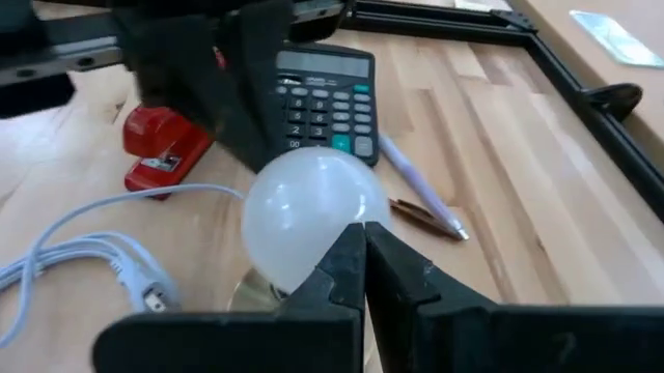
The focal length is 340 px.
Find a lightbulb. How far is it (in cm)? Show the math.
Position in the image: (316, 193)
Edge pixels: (247, 248), (370, 169)
Size in the image = sqrt((370 - 247)^2 + (248 - 169)^2) = 146 px
True size: about 5.8 cm
Depth = focal length * true size / size in the image = 340 * 5.8 / 146 = 13.5 cm
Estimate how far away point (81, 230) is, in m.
0.25
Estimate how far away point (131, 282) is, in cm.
22.7
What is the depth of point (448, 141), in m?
0.37
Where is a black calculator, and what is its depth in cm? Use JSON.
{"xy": [326, 91], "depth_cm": 35.4}
